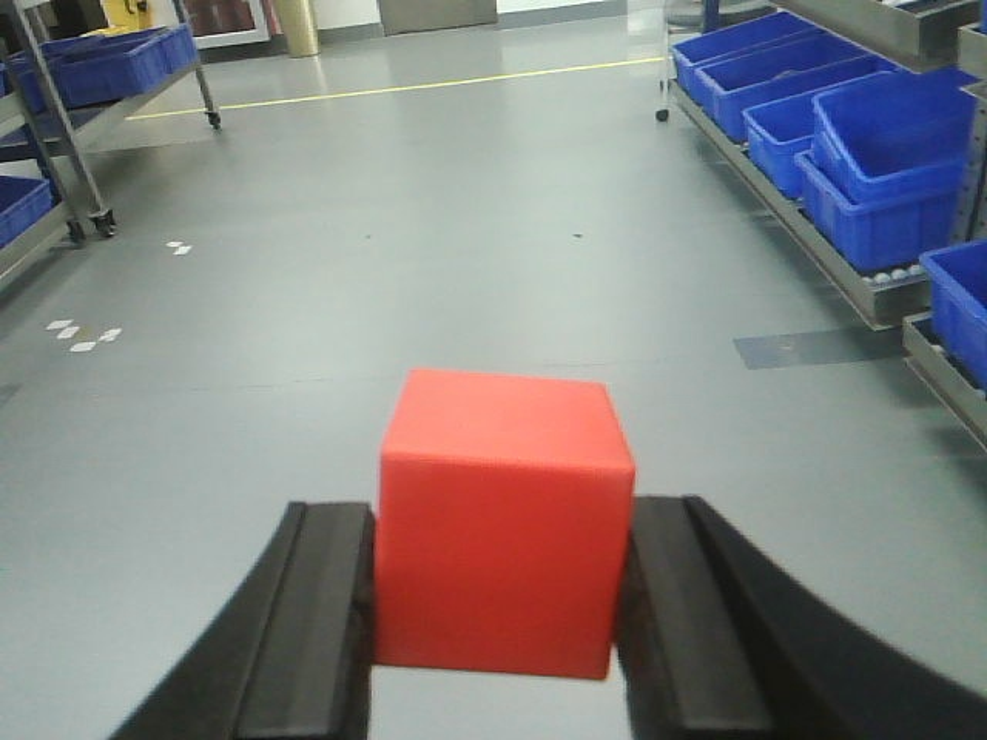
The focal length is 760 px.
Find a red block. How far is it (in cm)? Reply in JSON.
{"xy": [509, 470], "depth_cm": 10.1}
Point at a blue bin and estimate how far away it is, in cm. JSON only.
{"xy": [879, 235], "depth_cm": 157.7}
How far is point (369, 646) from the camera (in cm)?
10.5
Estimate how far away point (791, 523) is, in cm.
135.3
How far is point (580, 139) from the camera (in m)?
3.125
